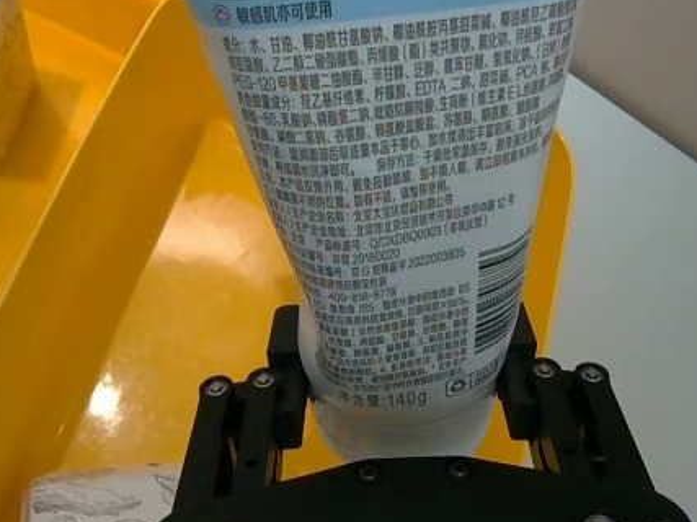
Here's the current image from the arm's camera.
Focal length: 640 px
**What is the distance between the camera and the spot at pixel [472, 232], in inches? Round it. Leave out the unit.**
5

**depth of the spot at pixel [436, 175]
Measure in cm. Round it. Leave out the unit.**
10

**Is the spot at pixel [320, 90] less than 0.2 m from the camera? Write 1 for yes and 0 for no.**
1

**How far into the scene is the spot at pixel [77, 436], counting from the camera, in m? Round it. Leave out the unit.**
0.31

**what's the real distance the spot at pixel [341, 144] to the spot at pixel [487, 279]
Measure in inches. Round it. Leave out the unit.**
2

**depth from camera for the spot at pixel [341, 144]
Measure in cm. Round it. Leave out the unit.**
10

